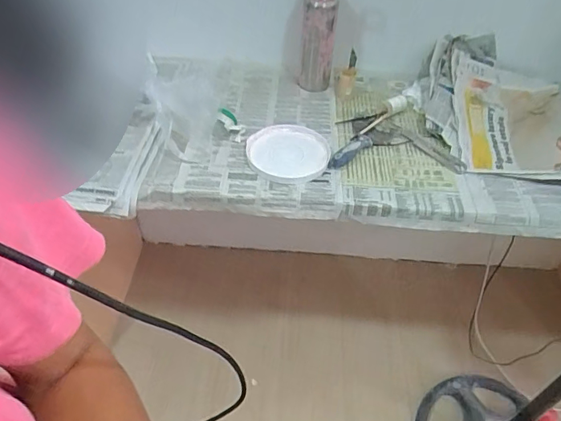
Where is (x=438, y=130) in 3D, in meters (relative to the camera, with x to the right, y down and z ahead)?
(0.357, -0.182, 1.024)

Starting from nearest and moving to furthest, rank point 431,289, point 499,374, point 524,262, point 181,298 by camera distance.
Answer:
point 499,374 → point 181,298 → point 431,289 → point 524,262

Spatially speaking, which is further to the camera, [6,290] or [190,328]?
[190,328]

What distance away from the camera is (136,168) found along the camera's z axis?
0.906 m

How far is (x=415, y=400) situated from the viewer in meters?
1.400

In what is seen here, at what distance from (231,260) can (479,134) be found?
3.363 ft

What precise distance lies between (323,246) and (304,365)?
1.556 ft

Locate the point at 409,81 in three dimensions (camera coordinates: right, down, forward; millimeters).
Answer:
(335, -338, 1182)

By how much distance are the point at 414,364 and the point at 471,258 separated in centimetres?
53.1

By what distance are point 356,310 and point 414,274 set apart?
0.290 meters

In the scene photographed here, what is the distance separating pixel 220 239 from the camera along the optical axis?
1.840 metres

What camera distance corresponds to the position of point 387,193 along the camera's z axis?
892 mm

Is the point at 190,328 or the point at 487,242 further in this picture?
the point at 487,242

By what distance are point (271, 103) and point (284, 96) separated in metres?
0.045

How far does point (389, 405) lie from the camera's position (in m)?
1.399

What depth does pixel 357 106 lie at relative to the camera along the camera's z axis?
109.2 centimetres

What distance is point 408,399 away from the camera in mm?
1405

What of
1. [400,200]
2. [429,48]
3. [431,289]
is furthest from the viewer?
[431,289]

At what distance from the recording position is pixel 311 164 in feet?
3.036

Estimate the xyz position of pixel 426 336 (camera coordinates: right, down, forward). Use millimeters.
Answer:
(488, 424, 1514)

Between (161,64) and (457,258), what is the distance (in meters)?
1.302

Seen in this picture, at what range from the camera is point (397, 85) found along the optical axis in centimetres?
119.5

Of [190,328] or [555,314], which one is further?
[555,314]
